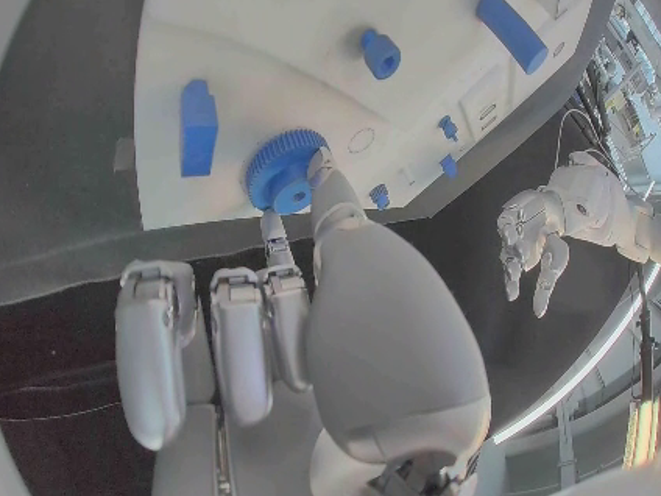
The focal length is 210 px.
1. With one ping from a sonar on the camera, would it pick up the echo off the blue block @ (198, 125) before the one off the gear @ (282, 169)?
yes
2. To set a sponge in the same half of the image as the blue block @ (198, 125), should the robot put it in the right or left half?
left
